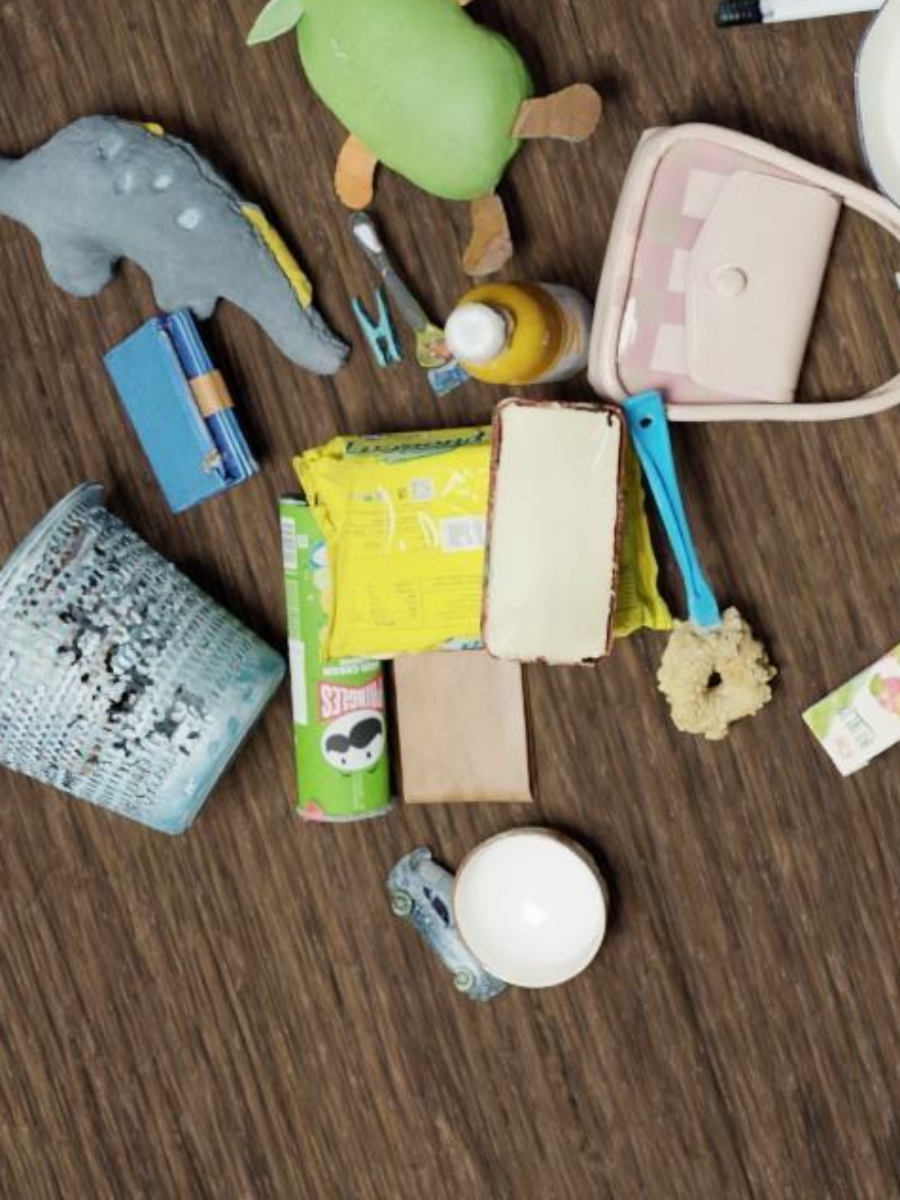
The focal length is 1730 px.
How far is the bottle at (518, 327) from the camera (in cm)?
113.4
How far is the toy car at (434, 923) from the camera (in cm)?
127.5
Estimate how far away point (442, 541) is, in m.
1.158
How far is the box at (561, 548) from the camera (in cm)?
111.9
